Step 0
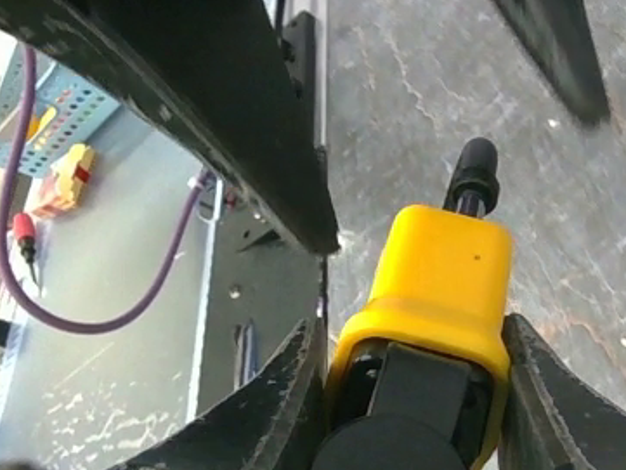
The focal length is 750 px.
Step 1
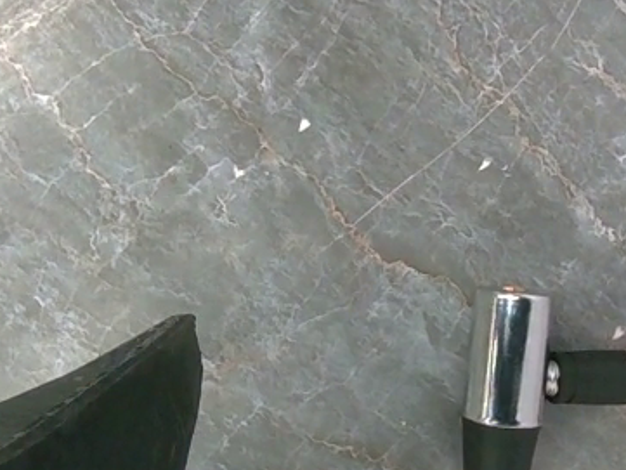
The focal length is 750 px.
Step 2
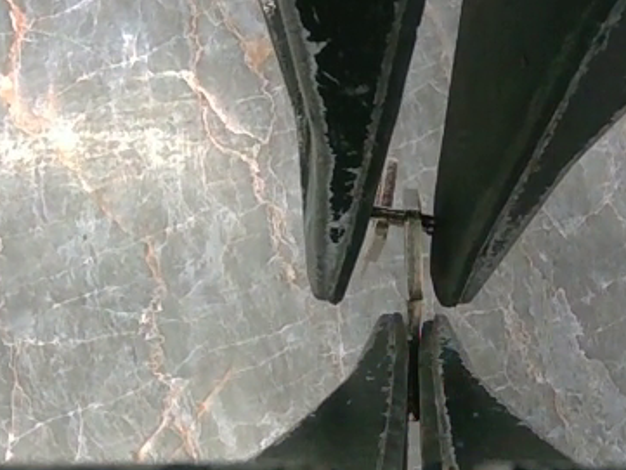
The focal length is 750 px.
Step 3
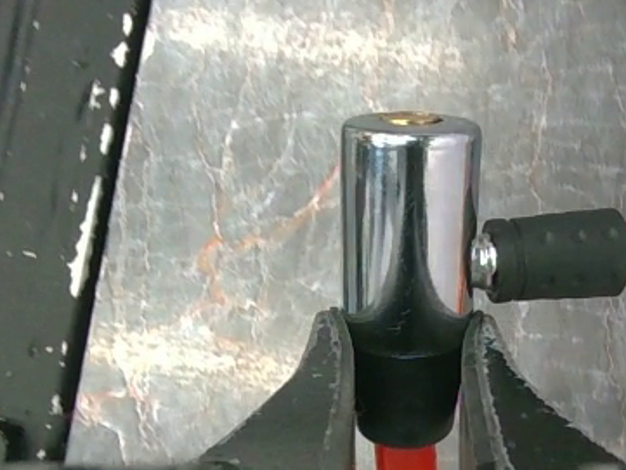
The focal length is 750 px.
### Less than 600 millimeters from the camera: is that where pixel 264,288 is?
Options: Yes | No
Yes

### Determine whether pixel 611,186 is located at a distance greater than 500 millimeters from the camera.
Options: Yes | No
No

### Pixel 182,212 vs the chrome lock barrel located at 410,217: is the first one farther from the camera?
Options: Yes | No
Yes

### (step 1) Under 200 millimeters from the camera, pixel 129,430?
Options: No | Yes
Yes

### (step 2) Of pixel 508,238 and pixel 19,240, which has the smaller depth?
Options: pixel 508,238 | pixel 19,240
pixel 508,238

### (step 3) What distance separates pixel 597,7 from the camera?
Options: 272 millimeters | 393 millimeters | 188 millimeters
272 millimeters

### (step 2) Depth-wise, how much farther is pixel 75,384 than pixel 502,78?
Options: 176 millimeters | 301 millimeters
176 millimeters

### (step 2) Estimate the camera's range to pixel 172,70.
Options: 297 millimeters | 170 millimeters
297 millimeters

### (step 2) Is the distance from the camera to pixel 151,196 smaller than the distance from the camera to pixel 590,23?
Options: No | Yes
No

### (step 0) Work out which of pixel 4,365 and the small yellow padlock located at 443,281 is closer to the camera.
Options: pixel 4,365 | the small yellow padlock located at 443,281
the small yellow padlock located at 443,281

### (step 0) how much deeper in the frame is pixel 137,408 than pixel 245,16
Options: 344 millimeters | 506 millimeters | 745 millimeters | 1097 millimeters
344 millimeters

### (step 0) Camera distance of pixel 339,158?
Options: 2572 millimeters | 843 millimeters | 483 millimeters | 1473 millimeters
483 millimeters

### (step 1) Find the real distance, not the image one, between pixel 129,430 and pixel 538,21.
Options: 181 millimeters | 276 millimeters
181 millimeters

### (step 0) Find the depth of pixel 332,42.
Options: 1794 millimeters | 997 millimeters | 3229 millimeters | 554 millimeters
554 millimeters

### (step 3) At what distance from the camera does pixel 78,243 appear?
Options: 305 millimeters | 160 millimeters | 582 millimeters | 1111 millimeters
305 millimeters

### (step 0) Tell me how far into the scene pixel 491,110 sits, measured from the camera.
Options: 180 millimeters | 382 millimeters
382 millimeters

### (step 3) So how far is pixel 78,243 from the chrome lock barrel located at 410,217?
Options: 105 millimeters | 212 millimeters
212 millimeters

